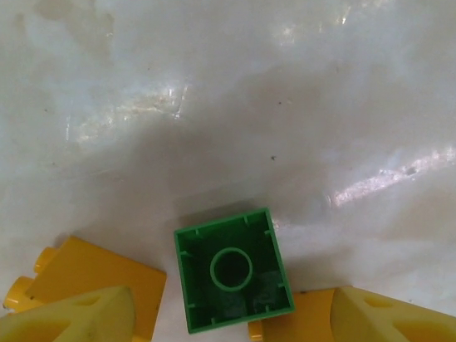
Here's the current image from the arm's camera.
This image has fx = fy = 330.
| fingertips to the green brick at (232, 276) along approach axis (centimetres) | 1.7 |
